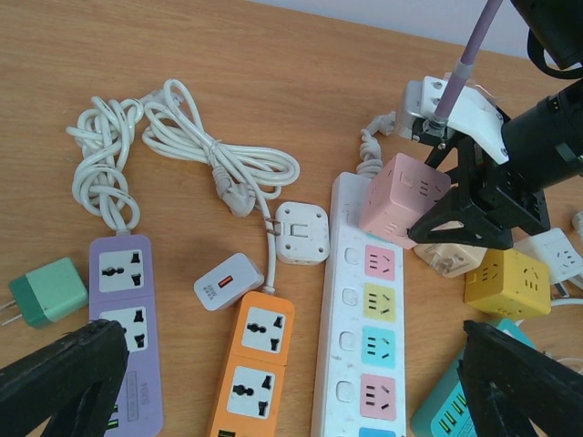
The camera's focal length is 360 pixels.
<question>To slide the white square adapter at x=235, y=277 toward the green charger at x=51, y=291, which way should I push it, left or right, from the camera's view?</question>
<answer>left</answer>
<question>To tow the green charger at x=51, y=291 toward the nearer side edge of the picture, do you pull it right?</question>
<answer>no</answer>
